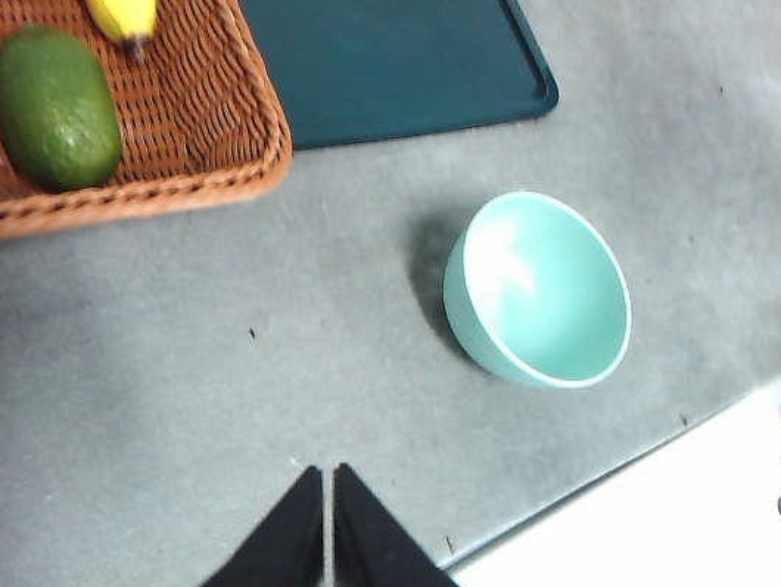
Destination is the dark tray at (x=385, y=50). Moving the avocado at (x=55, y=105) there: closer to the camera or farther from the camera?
farther
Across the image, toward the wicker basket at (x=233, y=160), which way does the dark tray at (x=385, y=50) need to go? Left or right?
left
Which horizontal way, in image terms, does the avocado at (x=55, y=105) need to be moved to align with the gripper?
right
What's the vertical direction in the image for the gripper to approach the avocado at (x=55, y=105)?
up
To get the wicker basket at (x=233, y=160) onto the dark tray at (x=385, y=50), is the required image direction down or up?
up
